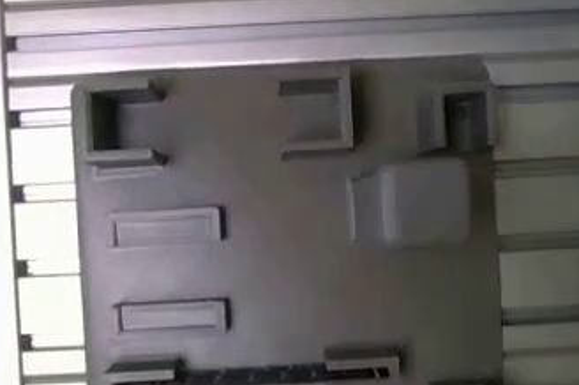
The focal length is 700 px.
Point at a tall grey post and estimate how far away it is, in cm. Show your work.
Position in the image: (412, 203)
Opposite edges: (406, 162), (413, 247)
Span in the image = √((413 - 406)² + (247 - 162)²) = 85 px
Actual span ≈ 2.7 cm
Depth = focal length × actual span / span in the image = 700 × 2.7 / 85 = 22.2 cm
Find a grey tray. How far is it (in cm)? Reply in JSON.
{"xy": [262, 241], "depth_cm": 35.9}
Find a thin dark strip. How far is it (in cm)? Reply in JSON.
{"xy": [253, 375], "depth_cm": 35.7}
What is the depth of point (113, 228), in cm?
35.3
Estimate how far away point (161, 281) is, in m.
0.359
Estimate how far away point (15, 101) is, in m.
0.367
